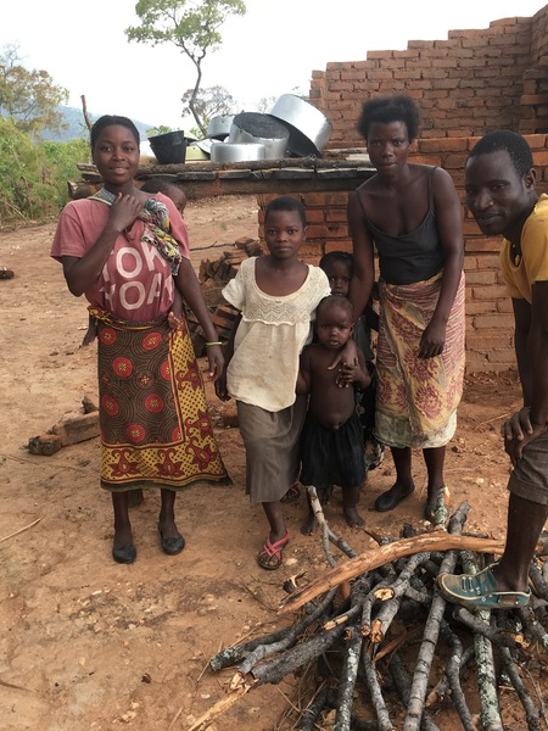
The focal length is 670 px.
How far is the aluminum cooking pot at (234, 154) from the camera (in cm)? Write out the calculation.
Opposite edges: (210, 152), (265, 152)
True span ≈ 38.0 cm
Span in pixels = 265 − 210 = 55 px
Distance = focal length × true span ÷ span in pixels = 670 × 38.0 ÷ 55 = 462.9 cm
